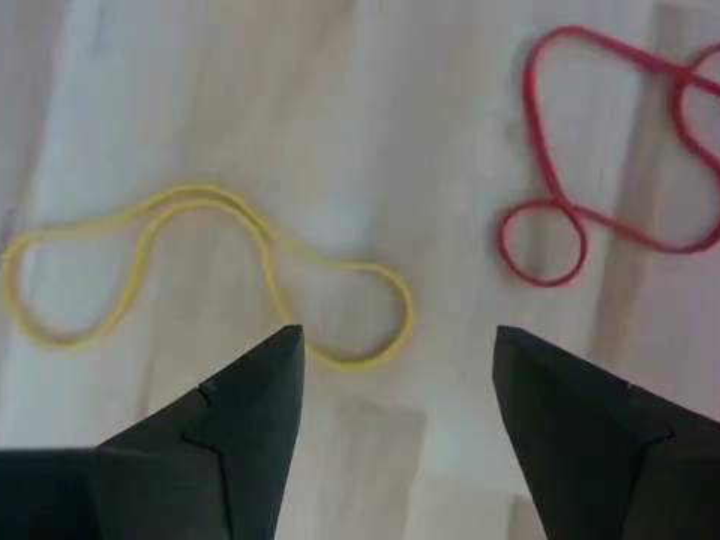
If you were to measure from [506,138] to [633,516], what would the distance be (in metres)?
0.115

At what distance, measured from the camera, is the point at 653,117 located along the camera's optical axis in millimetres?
148

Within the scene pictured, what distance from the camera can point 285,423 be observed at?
88 millimetres

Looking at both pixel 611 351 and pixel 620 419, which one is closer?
pixel 620 419

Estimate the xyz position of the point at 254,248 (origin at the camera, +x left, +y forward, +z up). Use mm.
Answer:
(33, 154, 7)

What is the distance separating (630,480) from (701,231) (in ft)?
0.386

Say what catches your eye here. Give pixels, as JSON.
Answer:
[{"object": "yellow band", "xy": [255, 233]}, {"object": "red band", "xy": [635, 150]}]

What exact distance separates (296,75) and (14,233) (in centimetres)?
10.4

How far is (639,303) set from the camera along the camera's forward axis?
0.488ft

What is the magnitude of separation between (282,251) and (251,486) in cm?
9.2

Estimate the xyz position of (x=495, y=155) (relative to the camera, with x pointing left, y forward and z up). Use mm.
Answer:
(-42, 150, 35)

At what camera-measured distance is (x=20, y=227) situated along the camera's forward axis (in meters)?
0.157

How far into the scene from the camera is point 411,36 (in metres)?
0.151

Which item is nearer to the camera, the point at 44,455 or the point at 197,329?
the point at 44,455

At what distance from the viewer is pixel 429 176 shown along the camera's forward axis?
151mm

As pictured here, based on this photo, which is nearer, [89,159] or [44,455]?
[44,455]

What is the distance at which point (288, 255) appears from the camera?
0.503 feet

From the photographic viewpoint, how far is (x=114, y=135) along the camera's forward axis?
0.155 metres
